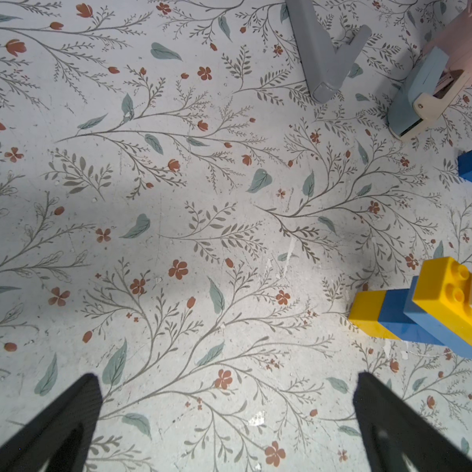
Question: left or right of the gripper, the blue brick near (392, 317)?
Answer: right

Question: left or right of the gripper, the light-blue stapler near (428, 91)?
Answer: right

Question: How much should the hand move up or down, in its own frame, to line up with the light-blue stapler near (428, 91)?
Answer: 9.0 centimeters up

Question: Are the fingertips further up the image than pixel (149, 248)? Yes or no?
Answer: no

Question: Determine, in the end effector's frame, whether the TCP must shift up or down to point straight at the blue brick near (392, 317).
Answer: down

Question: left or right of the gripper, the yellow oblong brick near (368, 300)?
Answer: right

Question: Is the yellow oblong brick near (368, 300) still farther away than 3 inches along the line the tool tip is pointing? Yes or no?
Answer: yes

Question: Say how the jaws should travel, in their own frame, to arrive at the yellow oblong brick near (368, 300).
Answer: 14.2 centimeters to the right, 8.4 centimeters down, 14.5 centimeters forward

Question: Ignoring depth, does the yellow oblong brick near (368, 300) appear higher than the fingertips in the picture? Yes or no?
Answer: yes

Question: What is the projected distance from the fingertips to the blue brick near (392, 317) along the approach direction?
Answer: 11.3 centimeters

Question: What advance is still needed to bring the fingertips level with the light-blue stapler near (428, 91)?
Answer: 32.2 centimeters

